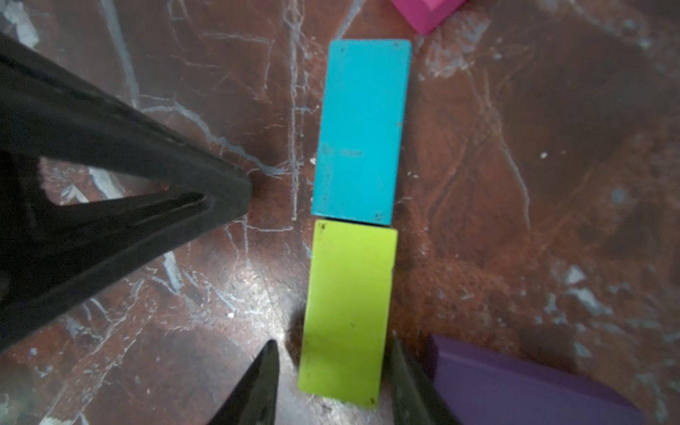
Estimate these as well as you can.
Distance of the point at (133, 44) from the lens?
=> 11.8 centimeters
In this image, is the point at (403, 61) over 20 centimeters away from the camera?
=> No
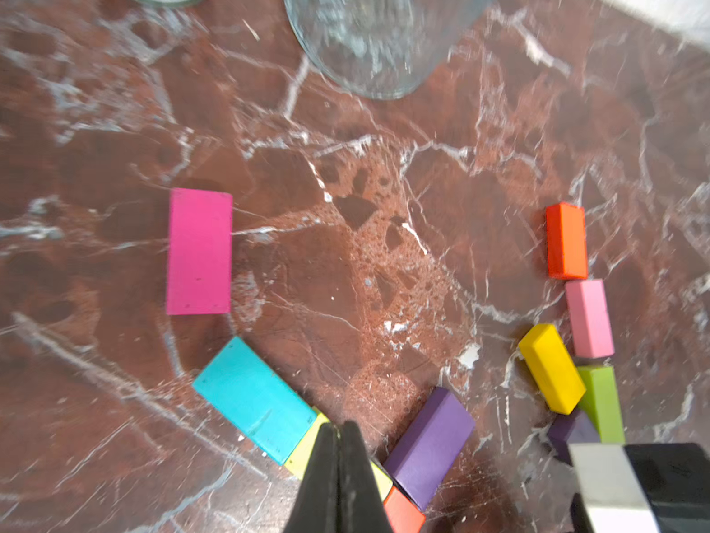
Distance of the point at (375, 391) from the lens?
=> 19.4 centimeters
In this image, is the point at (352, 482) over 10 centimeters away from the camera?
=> No
